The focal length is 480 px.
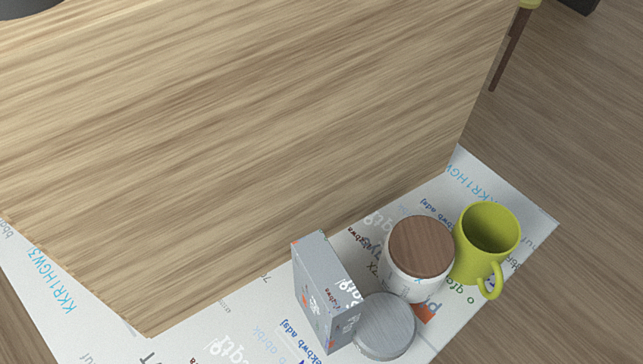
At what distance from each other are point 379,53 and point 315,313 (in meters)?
0.30

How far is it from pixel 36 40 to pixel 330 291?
334 millimetres

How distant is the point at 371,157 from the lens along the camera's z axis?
0.58 meters

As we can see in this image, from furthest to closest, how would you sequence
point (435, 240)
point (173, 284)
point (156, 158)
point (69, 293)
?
point (69, 293)
point (435, 240)
point (173, 284)
point (156, 158)

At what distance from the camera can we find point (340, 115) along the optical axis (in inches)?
18.49

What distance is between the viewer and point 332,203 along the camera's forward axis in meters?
0.62

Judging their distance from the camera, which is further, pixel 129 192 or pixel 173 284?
pixel 173 284

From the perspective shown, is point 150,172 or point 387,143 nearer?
point 150,172

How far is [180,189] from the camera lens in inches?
16.39

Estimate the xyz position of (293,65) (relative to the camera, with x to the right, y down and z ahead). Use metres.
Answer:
(-0.022, -0.091, 0.376)

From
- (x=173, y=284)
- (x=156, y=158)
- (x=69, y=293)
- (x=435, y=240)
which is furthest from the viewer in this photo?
(x=69, y=293)

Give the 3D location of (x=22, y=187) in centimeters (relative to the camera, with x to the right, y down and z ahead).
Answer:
(-19.9, 0.4, 31.8)

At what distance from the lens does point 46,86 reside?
0.27 metres

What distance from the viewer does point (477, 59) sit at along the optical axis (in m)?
0.54

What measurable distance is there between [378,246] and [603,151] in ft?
5.32

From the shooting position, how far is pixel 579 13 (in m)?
2.35

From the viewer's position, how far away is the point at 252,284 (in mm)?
667

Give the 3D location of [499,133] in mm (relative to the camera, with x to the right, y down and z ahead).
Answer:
(727, -197, 1956)

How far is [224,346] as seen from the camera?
62.3cm

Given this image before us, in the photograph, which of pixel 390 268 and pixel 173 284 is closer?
pixel 173 284

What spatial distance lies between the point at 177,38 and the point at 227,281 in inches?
15.49

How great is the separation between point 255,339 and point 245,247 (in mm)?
139

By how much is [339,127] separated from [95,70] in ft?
0.83
